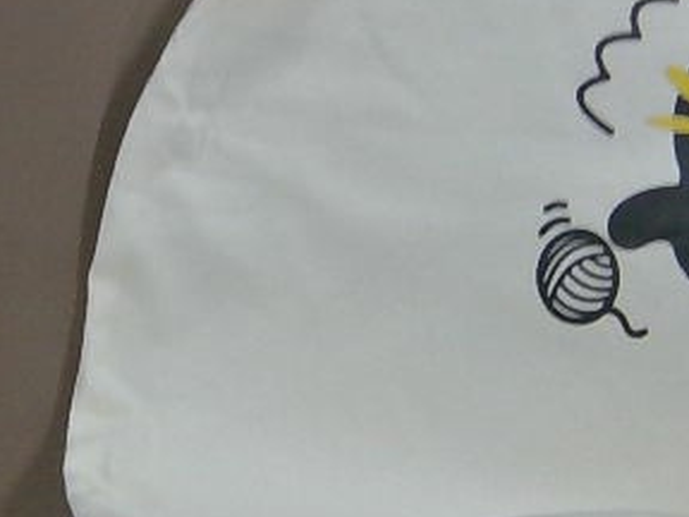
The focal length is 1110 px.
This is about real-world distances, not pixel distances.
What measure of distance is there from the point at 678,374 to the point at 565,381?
1.66 inches

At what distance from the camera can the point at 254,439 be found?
0.33m

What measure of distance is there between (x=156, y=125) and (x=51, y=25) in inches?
1.63

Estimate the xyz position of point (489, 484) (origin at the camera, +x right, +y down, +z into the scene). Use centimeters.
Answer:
(4.4, 7.0, 36.1)

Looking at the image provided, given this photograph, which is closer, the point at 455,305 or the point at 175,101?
the point at 175,101

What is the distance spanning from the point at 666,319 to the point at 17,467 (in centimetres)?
21.3

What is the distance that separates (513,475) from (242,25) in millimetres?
164

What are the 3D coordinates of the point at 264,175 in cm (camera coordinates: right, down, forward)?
(-2.4, -2.4, 33.0)

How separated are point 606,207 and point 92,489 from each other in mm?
185

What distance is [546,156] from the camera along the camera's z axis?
1.195ft

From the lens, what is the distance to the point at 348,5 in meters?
0.34

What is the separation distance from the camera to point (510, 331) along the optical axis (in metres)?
0.36

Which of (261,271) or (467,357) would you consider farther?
(467,357)

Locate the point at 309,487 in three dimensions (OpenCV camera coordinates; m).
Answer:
(-0.011, 0.067, 0.336)

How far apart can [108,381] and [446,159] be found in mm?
124

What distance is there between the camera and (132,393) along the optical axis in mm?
318

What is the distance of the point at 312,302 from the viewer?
33.7cm

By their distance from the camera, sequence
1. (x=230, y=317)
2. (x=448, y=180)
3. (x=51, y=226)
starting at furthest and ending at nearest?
(x=448, y=180) → (x=230, y=317) → (x=51, y=226)

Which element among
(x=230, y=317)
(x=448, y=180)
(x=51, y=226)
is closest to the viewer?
(x=51, y=226)

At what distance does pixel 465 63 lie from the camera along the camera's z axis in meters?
0.35

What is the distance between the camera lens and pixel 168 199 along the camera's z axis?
31.9cm

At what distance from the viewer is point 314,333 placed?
0.34m
